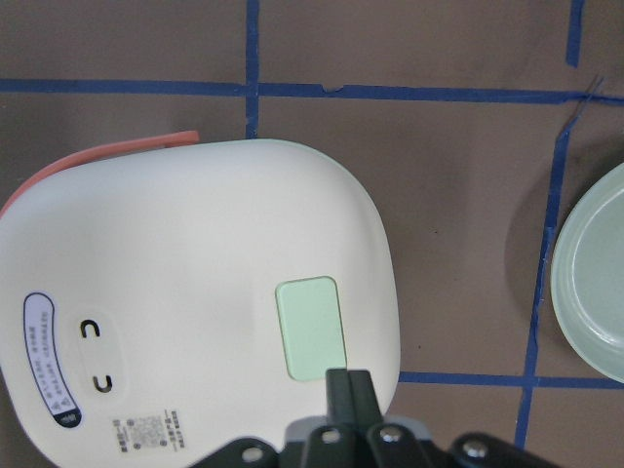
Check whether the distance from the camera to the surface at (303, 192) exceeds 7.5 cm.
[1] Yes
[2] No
[1]
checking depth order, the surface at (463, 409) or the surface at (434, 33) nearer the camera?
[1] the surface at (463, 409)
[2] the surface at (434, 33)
[2]
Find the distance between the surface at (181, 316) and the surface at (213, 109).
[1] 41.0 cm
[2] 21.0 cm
[2]
